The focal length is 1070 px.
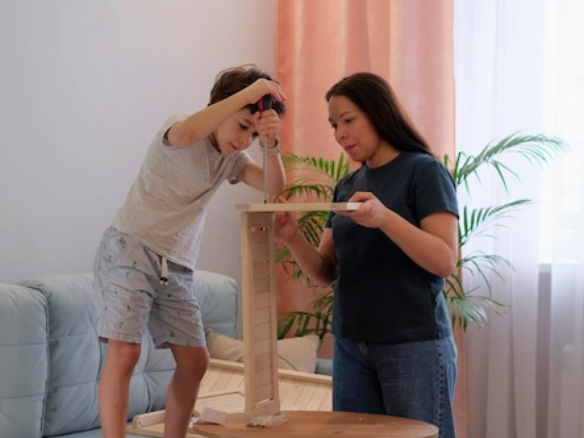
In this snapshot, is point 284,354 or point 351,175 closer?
point 351,175

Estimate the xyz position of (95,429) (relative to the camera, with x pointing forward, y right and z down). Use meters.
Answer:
(3.19, -0.59, 0.63)

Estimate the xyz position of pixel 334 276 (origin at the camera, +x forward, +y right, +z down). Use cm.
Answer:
(246, 10, 13)

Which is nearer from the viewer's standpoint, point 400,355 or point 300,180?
point 400,355

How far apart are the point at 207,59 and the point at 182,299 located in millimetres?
1601

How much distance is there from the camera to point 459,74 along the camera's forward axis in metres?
3.97

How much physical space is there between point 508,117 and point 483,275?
58 centimetres

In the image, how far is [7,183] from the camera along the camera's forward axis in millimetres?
3290

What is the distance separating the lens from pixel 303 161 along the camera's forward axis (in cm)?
405

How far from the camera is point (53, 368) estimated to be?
306cm

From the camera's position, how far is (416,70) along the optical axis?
3.99 m

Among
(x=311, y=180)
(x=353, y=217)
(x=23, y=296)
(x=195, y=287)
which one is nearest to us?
(x=353, y=217)

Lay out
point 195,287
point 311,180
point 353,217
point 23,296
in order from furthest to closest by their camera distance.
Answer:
1. point 311,180
2. point 195,287
3. point 23,296
4. point 353,217

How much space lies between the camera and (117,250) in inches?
102

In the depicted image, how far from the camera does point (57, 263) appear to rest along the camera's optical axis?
11.4 feet

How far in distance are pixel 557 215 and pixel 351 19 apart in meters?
1.14

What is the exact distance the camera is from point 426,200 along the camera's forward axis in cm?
221

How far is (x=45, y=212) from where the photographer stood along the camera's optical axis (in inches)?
135

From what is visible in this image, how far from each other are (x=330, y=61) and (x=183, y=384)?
1.86 m

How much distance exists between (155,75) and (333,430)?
6.95ft

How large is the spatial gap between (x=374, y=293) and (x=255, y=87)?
512mm

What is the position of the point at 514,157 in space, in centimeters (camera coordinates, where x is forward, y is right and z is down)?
(381, 79, -22)
